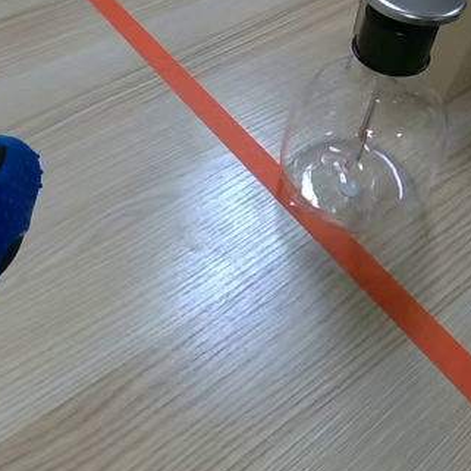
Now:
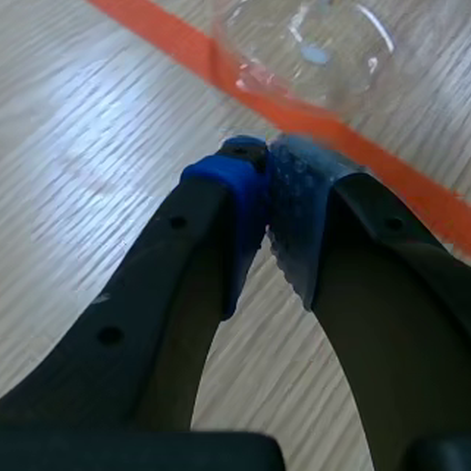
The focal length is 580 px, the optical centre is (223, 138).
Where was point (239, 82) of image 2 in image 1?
[293, 201]
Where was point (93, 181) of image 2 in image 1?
[190, 242]
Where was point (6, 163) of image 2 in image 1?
[145, 222]
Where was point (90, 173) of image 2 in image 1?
[189, 238]
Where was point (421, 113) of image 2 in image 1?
[412, 241]
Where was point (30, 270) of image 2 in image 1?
[144, 284]
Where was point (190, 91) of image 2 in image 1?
[260, 199]
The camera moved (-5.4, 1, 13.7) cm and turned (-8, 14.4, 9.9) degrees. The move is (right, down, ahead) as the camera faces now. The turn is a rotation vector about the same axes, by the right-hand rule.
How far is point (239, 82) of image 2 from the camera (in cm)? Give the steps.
Same point in image 1: (293, 201)
Lens distortion: small
Without the rotation = (293, 201) rotated by (8, -14.4, -9.9) degrees = (150, 119)
Parallax in x = 150 - 239 = -89 px
Pixels from centre = 150 - 223 = -73 px
Depth = (focal length · move right - pixels from centre · move ahead) / parallax = (580 · (-5.4) - (-73) · 13.7) / (-89) = (-3132 - (-1000.1)) / (-89) = -2131.9 / (-89) = 24.0 cm
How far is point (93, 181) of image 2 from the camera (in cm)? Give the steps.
Same point in image 1: (190, 242)
Lens distortion: small
Without the rotation = (190, 242) rotated by (8, -14.4, -9.9) degrees = (53, 180)
Parallax in x = 53 - 93 = -40 px
Pixels from centre = 53 - 223 = -170 px
Depth = (focal length · move right - pixels from centre · move ahead) / parallax = (580 · (-5.4) - (-170) · 13.7) / (-40) = (-3132 - (-2329)) / (-40) = -803 / (-40) = 20.1 cm
